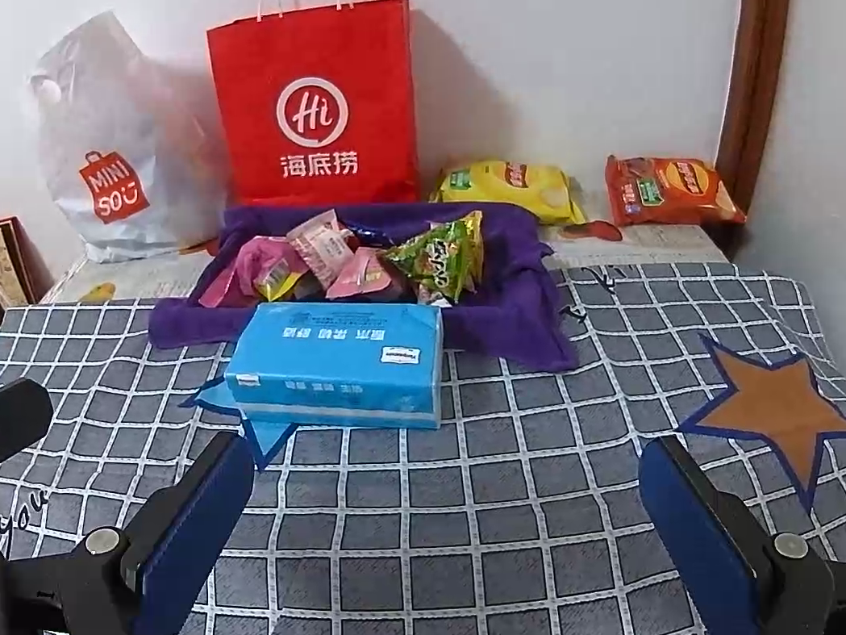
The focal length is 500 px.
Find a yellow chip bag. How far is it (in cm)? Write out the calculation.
Pixel: (510, 184)
Endpoints: (442, 172), (577, 201)
Size in pixels = √((577 − 442)² + (201 − 172)²) = 138 px
Physical size ≈ 17.7 cm
Depth = focal length × physical size ÷ size in pixels = 500 × 17.7 ÷ 138 = 64.1 cm
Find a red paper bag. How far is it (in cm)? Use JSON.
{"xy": [317, 103], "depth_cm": 51.7}
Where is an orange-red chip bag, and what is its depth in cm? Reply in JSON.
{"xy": [672, 192], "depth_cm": 61.1}
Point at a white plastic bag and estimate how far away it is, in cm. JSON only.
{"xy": [115, 156], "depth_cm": 48.1}
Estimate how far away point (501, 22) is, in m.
0.559
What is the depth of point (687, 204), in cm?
60.3
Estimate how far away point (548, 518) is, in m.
0.295
